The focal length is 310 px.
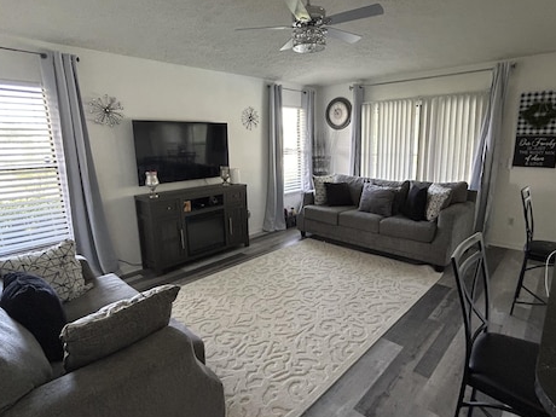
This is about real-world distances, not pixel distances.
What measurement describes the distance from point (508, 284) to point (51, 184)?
4.63 meters

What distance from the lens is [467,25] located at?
8.60 feet

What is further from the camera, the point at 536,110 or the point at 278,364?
the point at 536,110

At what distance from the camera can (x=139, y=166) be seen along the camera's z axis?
367 cm

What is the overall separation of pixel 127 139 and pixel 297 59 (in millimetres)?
2187

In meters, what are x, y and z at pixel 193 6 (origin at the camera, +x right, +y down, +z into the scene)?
(-0.59, -1.44, 2.24)

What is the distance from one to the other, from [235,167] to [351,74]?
7.35ft

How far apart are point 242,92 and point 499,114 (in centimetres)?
341

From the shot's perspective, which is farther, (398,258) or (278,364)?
(398,258)

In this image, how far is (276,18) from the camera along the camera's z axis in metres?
2.44

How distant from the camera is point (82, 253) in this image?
3339 mm

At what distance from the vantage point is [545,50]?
131 inches

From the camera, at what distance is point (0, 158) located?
115 inches

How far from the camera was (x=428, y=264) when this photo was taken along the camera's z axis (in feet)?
11.5

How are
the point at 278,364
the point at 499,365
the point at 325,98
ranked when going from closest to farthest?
the point at 499,365 < the point at 278,364 < the point at 325,98

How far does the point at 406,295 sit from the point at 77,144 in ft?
11.5

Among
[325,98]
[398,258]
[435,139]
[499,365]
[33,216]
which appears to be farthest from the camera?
[325,98]

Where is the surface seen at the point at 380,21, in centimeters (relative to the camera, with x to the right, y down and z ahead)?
(85, -154, 252)

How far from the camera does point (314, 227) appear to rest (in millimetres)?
4521

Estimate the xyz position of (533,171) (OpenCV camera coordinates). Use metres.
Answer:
(3.18, -0.47, 3.74)

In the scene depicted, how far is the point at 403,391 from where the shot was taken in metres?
1.82

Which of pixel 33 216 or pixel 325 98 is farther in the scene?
pixel 325 98

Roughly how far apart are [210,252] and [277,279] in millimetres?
1136
